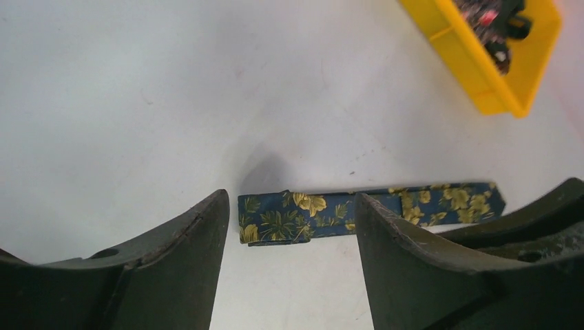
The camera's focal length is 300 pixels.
distance from camera to the surface at <325, 223>?
[1] 6.5 in
[2] 12.9 in
Answer:
[2] 12.9 in
distance from camera to the yellow tray at <492, 93>?
[1] 2.4 in
[2] 4.7 in
[3] 17.5 in
[4] 9.0 in
Answer:
[3] 17.5 in
distance from camera to the surface at <55, 137>?
[1] 9.2 in
[2] 4.6 in
[3] 18.3 in
[4] 2.3 in
Answer:
[1] 9.2 in
distance from camera to the surface at <243, 16>?
[1] 12.3 in
[2] 2.7 in
[3] 1.3 in
[4] 5.8 in
Answer:
[1] 12.3 in
